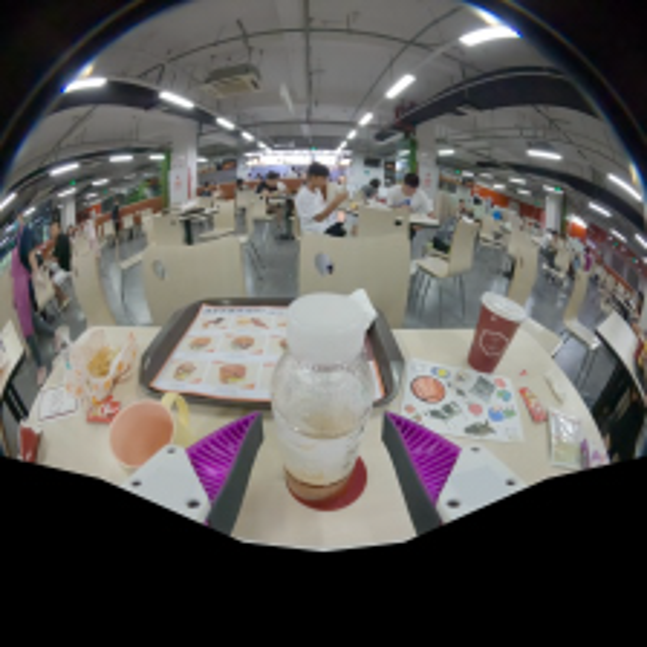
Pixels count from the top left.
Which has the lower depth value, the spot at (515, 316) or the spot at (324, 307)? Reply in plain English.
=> The spot at (324, 307), it seems.
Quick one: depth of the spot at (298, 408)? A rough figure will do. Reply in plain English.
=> Maybe 13 centimetres.
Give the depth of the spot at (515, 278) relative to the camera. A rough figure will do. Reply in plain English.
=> Depth: 107 centimetres.
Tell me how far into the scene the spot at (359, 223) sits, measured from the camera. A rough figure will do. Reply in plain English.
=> That's 159 centimetres.
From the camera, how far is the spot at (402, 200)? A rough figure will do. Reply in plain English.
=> Approximately 251 centimetres.
